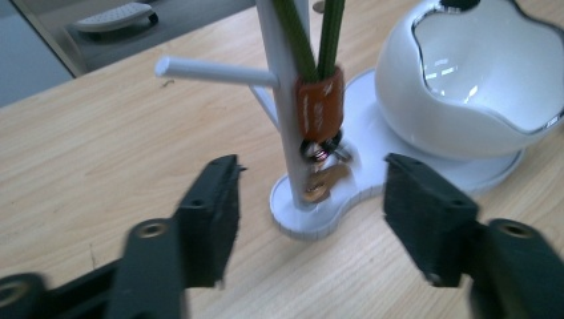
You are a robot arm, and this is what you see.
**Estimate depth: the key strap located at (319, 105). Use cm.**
14.4 cm.

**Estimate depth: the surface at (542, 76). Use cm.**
21.1 cm.

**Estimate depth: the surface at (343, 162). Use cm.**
18.3 cm.

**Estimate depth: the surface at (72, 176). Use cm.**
28.4 cm.

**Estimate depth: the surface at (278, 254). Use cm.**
21.9 cm.

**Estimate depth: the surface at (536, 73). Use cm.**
21.5 cm.

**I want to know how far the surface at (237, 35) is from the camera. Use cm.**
42.5 cm.

